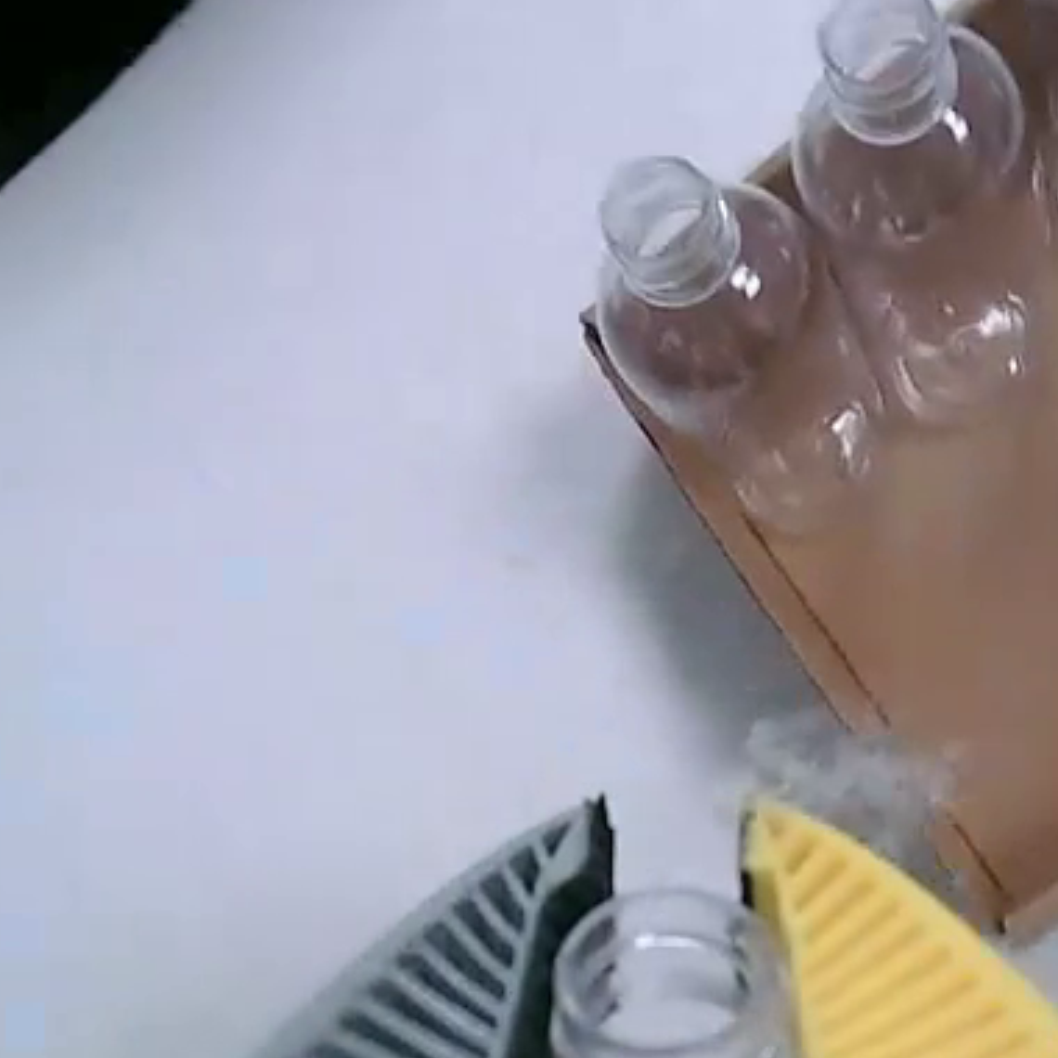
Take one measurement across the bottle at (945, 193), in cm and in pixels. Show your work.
Physical size ≈ 3.9 cm
Edge pixels: (811, 219), (1030, 177)
Apparent size = sqrt((1030 - 811)^2 + (219 - 177)^2) = 223 px
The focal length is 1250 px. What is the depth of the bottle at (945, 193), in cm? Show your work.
Depth = focal length * physical size / apparent size = 1250 * 3.9 / 223 = 21.9 cm
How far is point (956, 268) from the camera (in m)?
0.226
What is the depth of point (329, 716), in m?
0.323
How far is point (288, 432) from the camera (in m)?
0.347
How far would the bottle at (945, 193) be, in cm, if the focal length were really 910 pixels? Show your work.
Depth = focal length * physical size / apparent size = 910 * 3.9 / 223 = 15.9 cm
